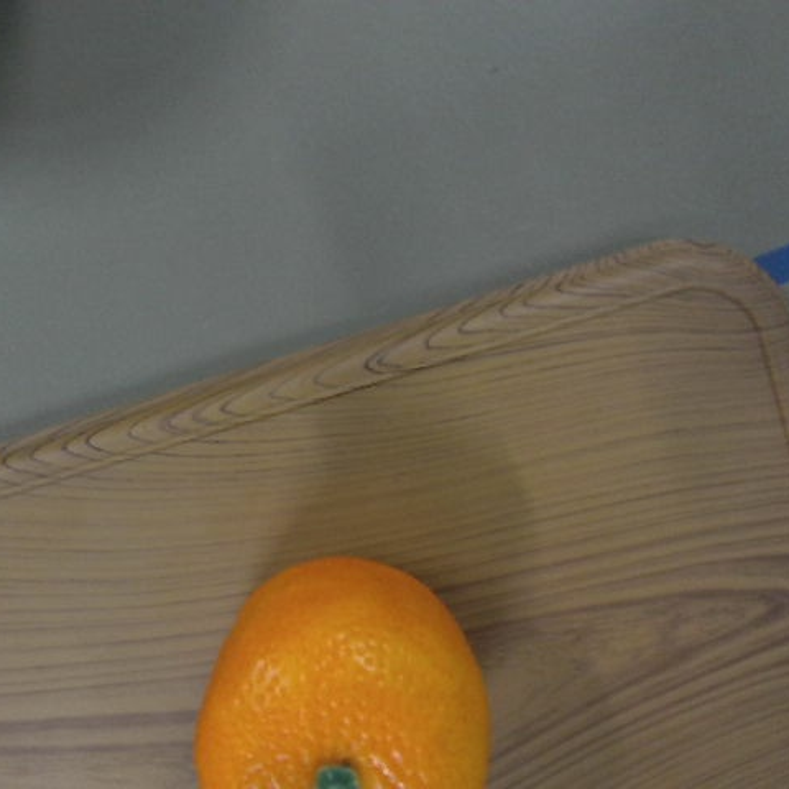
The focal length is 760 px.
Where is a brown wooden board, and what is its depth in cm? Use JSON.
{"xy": [584, 447], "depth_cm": 21.3}
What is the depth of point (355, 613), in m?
0.175
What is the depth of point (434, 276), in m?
0.221
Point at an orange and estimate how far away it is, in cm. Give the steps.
Location: (347, 682)
Endpoints: (214, 673), (480, 673)
Apparent span = 480 - 214 = 266 px
Real span ≈ 6.2 cm
Depth = focal length · real span / apparent span = 760 · 6.2 / 266 = 17.7 cm
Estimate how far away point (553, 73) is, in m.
0.218
